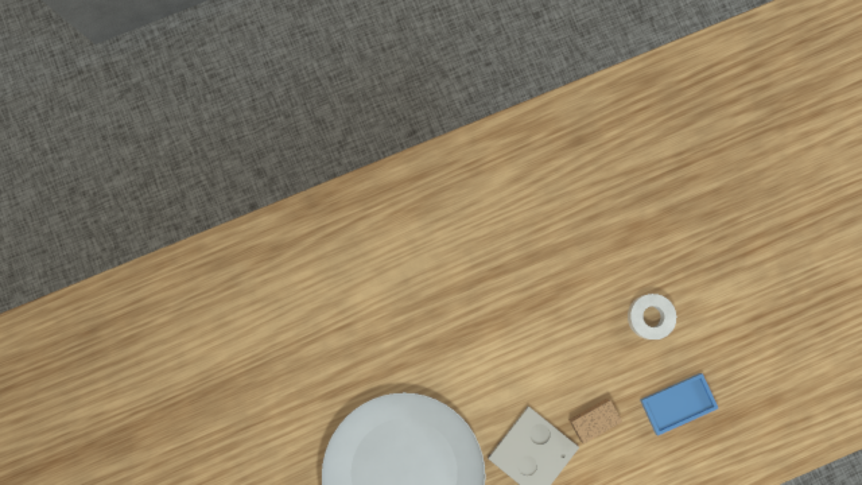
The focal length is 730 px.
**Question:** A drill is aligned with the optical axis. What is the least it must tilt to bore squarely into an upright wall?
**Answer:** 84°

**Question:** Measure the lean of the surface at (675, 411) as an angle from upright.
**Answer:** 90°

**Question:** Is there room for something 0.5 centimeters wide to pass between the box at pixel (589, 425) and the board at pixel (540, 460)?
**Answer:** Yes

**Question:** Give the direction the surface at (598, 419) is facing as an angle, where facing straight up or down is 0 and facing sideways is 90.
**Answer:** 0°

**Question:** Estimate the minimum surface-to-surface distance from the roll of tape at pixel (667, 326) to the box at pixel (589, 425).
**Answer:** 10.4 centimeters

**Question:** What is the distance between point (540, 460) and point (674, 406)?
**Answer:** 21.3 centimeters

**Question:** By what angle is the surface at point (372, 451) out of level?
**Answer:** 0°

